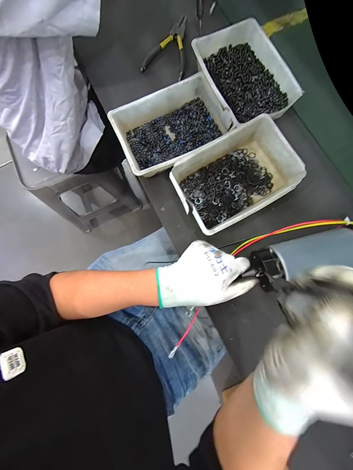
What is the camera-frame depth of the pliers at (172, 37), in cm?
44.9
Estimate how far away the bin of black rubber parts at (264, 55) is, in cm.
40.5
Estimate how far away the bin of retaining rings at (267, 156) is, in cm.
36.9
